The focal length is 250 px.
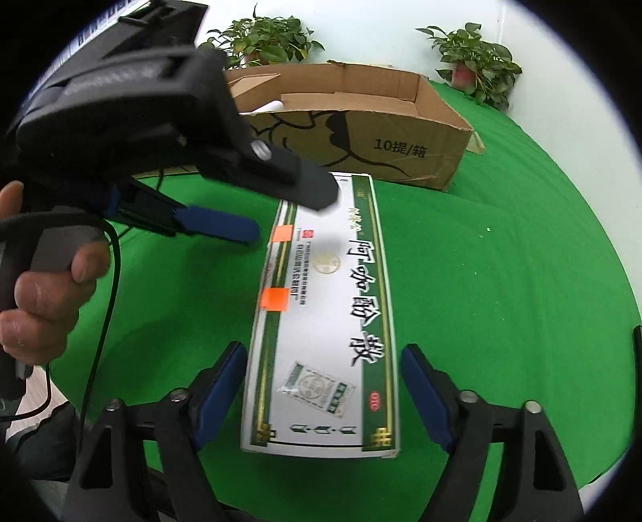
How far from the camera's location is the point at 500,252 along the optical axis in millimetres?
171

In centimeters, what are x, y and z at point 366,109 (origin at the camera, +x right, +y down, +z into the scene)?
(7.4, -27.8, 33.6)

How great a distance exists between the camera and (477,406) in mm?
62

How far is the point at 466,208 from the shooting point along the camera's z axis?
0.201 m

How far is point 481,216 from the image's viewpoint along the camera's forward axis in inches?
7.71

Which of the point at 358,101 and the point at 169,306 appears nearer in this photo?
the point at 169,306

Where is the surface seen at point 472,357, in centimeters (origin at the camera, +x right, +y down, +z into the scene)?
(9.2, 5.0, 12.4)

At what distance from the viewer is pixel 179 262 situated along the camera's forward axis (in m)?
0.166

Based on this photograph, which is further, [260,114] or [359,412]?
[260,114]

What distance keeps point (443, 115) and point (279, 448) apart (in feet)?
1.084

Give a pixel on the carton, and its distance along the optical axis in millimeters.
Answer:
(361, 125), 169 millimeters

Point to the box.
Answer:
(325,321)

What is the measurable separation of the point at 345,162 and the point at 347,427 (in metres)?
0.203

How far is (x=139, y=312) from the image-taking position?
5.50 inches

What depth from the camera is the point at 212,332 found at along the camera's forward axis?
0.135 meters

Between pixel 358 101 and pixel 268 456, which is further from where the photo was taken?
pixel 358 101

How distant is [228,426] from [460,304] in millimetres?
159

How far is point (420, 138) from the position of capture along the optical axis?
16.8 centimetres

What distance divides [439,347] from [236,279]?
13.5 cm
